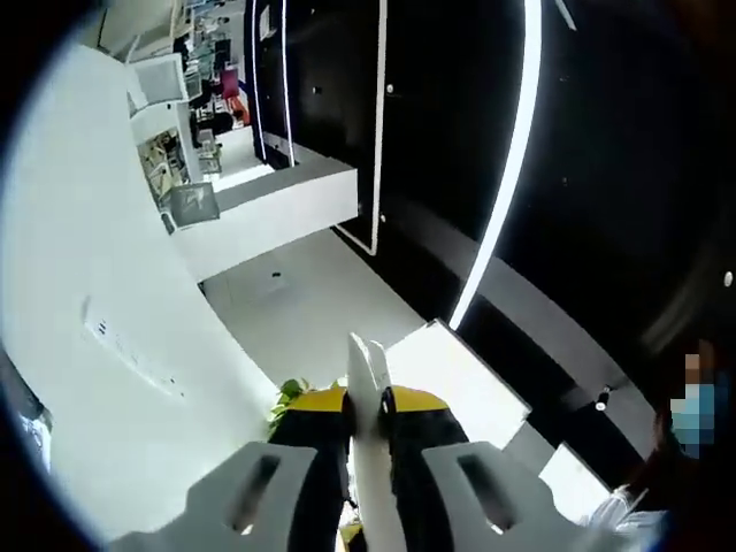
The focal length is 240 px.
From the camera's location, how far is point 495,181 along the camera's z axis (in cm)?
166.7

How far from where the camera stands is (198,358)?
0.514 m

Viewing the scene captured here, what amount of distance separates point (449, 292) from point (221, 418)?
2.606 meters

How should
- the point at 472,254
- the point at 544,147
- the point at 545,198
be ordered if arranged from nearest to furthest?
the point at 544,147 → the point at 545,198 → the point at 472,254

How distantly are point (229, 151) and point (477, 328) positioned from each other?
23.054 feet

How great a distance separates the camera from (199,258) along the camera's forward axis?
2.244 meters

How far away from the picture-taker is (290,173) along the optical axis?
279.7cm

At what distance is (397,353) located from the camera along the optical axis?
106.73 inches

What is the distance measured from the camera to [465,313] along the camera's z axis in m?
2.321

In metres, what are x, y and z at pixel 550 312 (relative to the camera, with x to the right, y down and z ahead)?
(1.577, 0.321, 1.708)

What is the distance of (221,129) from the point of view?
9.201 ft

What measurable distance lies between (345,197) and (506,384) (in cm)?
306.6

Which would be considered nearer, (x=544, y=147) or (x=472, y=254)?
(x=544, y=147)

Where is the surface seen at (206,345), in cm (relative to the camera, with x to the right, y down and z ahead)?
(-54.1, 22.7, 63.3)

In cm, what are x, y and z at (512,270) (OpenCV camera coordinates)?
(124.8, -4.6, 190.5)

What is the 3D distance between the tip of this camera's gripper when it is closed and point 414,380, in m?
2.643

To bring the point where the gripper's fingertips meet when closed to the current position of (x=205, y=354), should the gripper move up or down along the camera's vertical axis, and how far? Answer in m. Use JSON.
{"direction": "down", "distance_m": 0.189}

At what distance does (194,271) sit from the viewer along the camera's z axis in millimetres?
2286

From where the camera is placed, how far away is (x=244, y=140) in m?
5.235

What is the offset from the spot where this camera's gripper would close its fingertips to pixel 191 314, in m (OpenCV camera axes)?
(-0.581, 0.074, 0.492)

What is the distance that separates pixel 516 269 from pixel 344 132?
2755 millimetres

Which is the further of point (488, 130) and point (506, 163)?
point (488, 130)

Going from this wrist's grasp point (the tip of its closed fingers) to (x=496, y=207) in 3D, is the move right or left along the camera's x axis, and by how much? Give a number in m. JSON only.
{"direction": "right", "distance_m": 0.882}

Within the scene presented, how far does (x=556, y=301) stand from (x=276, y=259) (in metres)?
3.678

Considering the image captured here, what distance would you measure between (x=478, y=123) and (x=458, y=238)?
3.721 feet

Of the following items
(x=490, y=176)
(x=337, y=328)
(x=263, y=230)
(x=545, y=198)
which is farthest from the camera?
(x=337, y=328)

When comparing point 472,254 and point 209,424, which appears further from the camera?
point 472,254
